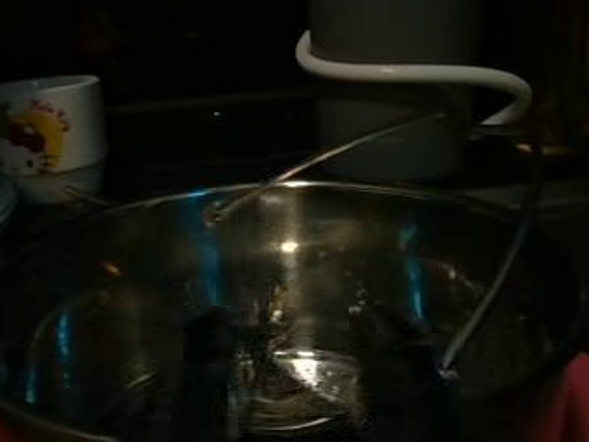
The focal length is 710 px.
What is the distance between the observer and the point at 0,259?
19.3 cm

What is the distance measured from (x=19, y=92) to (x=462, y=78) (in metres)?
0.30

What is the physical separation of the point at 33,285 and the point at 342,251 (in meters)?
0.10

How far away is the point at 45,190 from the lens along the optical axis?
486 millimetres

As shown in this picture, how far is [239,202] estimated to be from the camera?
25.0 cm

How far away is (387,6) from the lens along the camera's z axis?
45.7 cm

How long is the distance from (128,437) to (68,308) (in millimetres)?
148

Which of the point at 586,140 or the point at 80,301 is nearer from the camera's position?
the point at 80,301

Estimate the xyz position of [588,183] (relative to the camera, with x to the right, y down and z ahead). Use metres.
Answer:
(0.209, -0.027, 0.519)

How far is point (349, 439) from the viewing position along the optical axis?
0.10m

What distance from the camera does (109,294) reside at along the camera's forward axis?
8.96 inches

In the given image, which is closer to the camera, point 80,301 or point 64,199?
point 80,301

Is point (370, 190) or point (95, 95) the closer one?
point (370, 190)

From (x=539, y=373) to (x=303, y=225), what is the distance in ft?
0.43

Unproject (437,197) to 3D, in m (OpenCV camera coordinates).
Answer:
(0.043, -0.007, 0.219)

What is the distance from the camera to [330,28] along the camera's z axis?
1.574 ft

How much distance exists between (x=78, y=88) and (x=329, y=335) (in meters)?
0.33

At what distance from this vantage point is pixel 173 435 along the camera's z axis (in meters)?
0.07

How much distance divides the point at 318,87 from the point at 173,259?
28.5 centimetres

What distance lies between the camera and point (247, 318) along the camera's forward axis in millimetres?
229

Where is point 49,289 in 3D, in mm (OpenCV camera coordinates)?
(-75, 21, 208)
